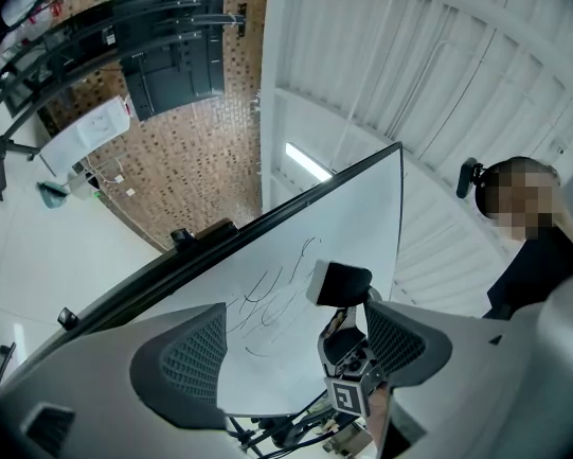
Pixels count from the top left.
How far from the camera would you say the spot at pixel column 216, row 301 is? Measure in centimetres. The depth is 20.1 cm.
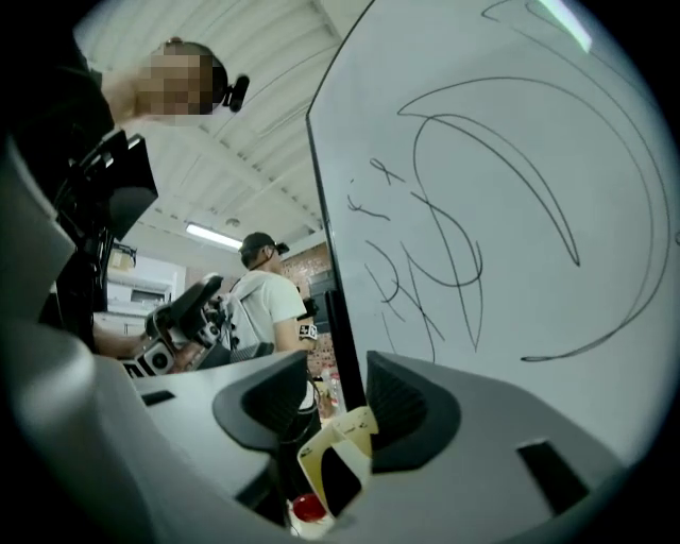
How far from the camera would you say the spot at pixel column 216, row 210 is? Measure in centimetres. The depth is 203.8 cm.
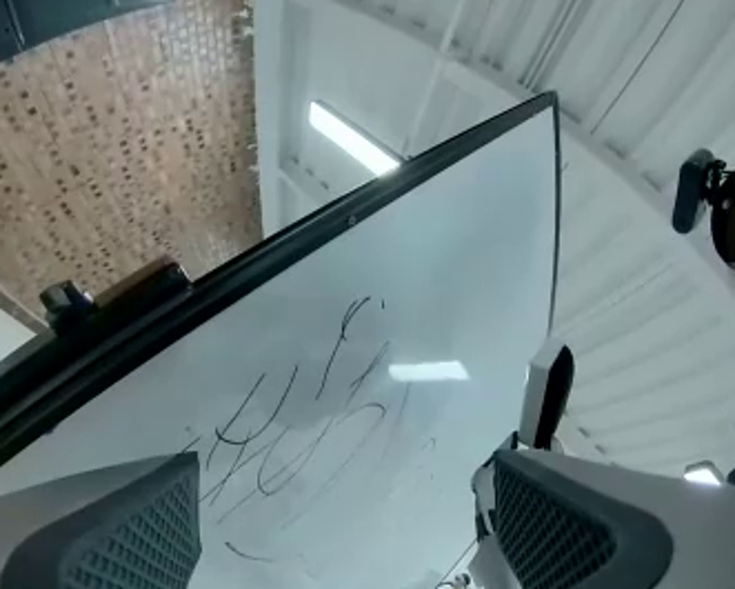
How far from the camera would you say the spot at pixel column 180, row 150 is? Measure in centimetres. The depth is 219.1 cm.
